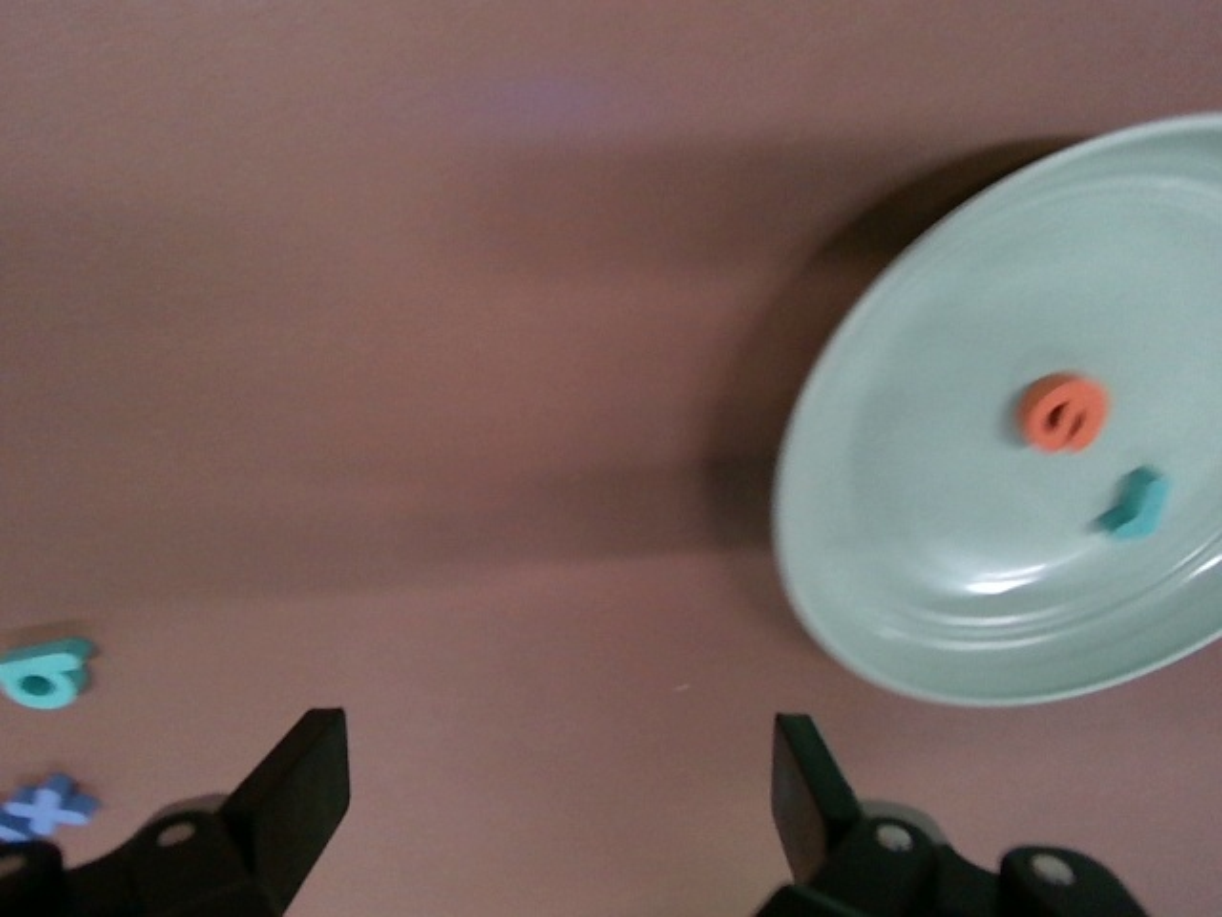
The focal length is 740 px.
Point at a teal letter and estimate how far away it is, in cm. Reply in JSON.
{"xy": [1137, 501], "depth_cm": 25.3}
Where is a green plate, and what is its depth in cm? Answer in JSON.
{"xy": [898, 554], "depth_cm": 26.0}
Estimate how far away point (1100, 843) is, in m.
0.359
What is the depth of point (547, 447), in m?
0.241
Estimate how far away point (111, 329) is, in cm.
21.5
